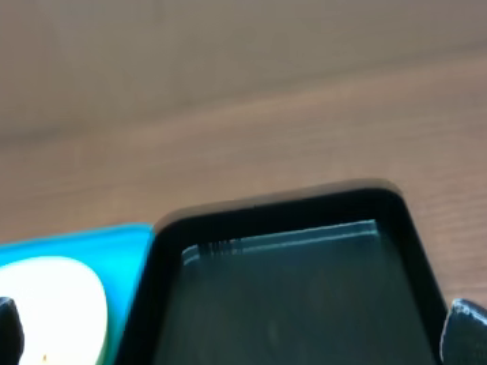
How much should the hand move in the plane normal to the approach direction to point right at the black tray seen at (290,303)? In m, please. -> You'd move 0.040 metres right and 0.143 metres down.
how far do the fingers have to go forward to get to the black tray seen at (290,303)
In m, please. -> Around 0.162 metres forward.
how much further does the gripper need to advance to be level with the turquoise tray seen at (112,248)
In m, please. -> Approximately 0.267 metres.
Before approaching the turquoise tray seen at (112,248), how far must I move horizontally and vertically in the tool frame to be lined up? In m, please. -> It's 0.112 metres left and 0.174 metres down.
